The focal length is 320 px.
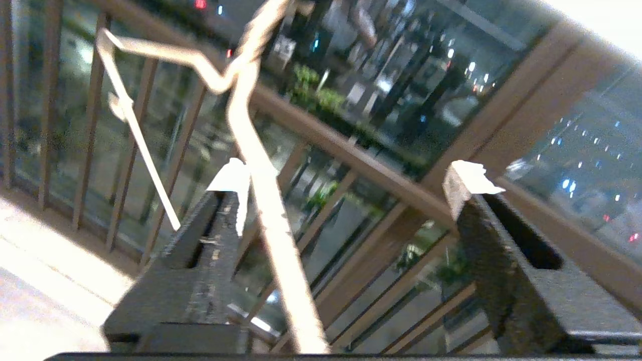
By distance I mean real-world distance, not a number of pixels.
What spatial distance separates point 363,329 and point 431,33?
2.541 ft

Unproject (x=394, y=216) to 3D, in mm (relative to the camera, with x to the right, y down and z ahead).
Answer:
(156, 80, 701)

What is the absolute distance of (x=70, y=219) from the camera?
3.583 feet

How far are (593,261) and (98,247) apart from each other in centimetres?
136.7

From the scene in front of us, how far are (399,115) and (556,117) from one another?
253 mm

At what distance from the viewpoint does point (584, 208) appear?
0.583 metres

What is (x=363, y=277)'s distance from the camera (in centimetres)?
82.7

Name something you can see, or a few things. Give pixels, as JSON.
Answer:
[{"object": "hanger", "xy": [260, 165]}]

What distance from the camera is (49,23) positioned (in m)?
0.748

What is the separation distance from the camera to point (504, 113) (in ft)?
1.784

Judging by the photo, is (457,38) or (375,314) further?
(375,314)

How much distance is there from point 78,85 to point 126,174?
25.4 centimetres

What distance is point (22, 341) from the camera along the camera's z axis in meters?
1.067

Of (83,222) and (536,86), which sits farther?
(83,222)

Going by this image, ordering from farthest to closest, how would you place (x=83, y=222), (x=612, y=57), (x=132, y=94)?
1. (x=83, y=222)
2. (x=132, y=94)
3. (x=612, y=57)

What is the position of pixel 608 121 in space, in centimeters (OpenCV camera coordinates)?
(45.2, -9.1, 50.7)

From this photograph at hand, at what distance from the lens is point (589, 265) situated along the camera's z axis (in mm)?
624

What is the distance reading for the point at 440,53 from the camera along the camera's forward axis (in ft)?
1.782
